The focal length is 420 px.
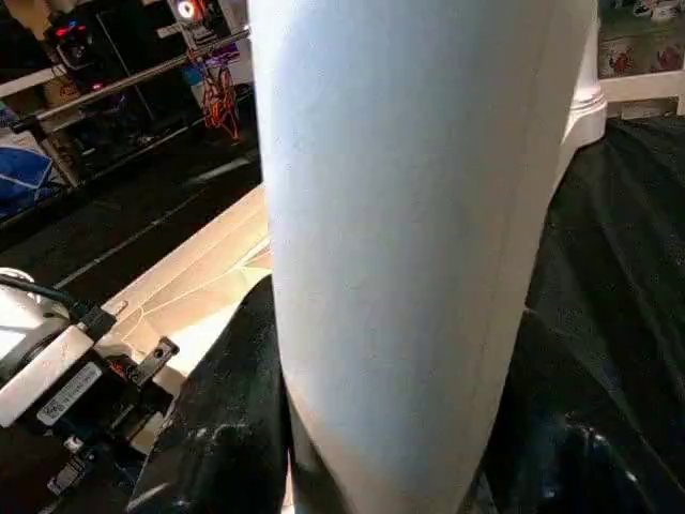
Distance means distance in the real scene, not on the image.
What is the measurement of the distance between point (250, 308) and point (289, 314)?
0.84 inches

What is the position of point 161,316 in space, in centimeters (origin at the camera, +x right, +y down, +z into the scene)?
(-16.1, 4.4, 37.7)

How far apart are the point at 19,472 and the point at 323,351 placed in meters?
0.353

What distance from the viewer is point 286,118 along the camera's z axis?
5.0 centimetres

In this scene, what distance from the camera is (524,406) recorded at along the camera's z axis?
68mm

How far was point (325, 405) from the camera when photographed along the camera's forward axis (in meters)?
0.065

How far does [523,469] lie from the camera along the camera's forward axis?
68 mm

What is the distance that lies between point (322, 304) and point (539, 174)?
0.104 ft

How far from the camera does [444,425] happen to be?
0.211 ft

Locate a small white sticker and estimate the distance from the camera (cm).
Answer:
[65, 394], 23.4 cm

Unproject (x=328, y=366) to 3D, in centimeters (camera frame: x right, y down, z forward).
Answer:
(-0.2, 1.4, 6.2)

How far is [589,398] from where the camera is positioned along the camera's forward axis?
64 millimetres

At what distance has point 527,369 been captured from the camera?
0.232 feet

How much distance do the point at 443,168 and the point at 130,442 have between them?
0.271 m

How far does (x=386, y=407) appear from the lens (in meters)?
0.062

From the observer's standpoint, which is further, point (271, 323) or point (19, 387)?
point (19, 387)

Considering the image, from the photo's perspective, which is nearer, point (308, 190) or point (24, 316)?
point (308, 190)

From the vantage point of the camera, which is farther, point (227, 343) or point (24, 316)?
point (24, 316)
